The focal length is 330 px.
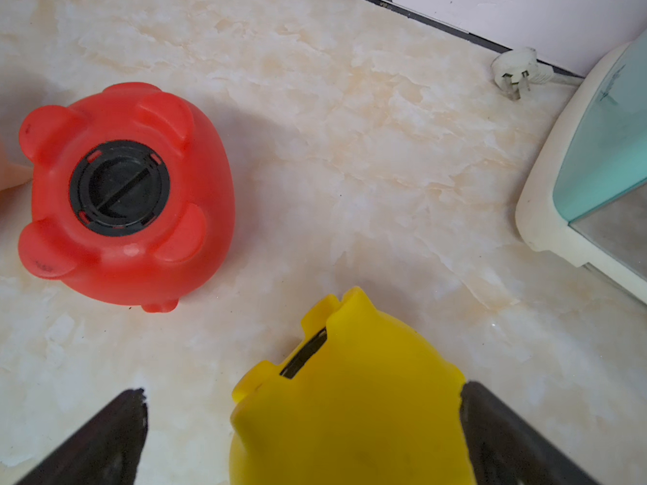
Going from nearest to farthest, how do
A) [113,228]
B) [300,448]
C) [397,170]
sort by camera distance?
1. [300,448]
2. [113,228]
3. [397,170]

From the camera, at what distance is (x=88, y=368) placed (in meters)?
0.199

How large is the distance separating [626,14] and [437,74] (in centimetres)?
19.5

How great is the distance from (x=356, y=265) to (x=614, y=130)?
0.199 meters

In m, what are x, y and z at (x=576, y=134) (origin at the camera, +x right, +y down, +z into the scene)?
(0.210, -0.085, 0.283)

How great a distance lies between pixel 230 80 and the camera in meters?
0.294

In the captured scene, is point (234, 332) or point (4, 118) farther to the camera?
point (4, 118)

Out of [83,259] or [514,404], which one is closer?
[83,259]

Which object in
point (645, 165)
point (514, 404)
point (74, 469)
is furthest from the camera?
point (514, 404)

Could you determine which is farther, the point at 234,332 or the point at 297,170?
the point at 297,170

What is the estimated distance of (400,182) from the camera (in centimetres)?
28.4

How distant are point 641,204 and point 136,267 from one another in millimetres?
281

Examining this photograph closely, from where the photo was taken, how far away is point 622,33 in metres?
0.348

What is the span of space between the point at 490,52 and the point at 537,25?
6.1 cm

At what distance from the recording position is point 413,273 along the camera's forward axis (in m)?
0.256

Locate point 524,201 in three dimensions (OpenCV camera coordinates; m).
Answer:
(0.159, -0.032, 0.269)

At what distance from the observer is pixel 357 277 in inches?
9.76

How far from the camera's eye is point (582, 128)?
0.279 m

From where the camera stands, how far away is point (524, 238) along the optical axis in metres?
0.262

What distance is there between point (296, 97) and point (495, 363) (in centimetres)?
25.8

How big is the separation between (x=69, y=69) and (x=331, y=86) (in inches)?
9.46

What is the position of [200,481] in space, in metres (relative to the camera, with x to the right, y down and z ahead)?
(-0.072, 0.128, 0.191)

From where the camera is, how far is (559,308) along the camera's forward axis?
0.869ft
